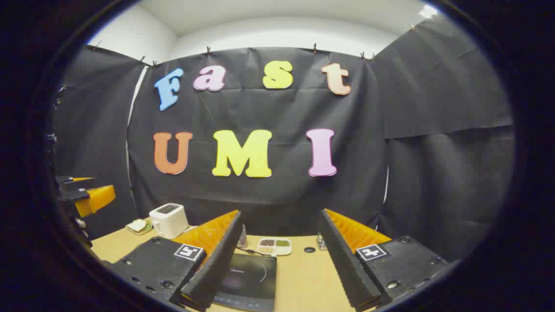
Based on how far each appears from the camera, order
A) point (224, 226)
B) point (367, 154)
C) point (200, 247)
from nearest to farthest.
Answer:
point (200, 247) < point (224, 226) < point (367, 154)

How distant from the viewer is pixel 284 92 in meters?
0.95

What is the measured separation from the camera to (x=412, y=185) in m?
0.59

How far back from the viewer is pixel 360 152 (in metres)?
0.87

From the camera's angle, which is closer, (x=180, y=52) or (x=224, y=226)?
(x=224, y=226)

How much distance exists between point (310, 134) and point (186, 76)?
105.5 centimetres

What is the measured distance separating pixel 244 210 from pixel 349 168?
2.243 ft

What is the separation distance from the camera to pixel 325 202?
0.86 meters

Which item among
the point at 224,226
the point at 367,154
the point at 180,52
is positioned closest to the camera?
the point at 224,226

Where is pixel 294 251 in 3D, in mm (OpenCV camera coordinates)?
(75, 494, 598)

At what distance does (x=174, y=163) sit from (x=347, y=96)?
4.090 ft

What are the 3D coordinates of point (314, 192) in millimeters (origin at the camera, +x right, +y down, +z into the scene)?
(208, 237, 875)

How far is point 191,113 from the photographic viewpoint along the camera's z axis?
0.91 metres

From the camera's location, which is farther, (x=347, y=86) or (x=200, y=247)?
(x=347, y=86)

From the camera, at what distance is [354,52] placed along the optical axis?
1.00m

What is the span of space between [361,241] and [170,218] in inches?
32.74

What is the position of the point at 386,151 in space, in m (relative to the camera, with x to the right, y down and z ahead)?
(0.695, -0.027, 0.842)

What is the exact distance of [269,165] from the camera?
35.76 inches

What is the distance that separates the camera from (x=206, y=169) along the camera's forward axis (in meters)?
0.90

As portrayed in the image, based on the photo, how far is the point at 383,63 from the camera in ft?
2.55

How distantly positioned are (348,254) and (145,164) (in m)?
1.30

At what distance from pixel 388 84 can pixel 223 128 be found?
3.781ft
